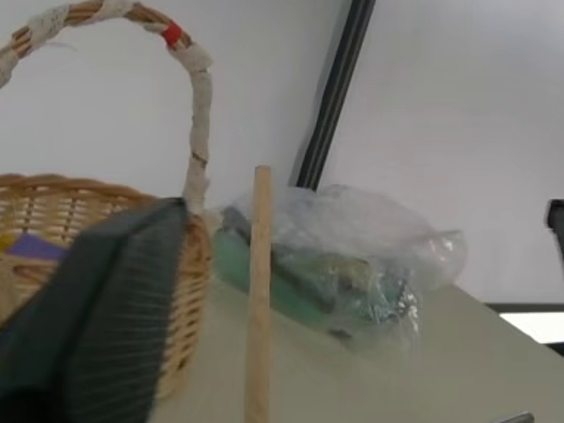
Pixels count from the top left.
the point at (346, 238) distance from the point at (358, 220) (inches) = 2.9
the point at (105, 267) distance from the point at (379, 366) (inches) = 20.6
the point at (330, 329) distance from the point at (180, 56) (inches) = 11.7
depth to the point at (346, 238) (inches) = 25.4
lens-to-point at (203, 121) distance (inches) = 17.8
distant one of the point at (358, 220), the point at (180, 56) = point at (358, 220)
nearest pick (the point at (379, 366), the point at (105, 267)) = point at (105, 267)
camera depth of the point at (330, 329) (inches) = 22.4
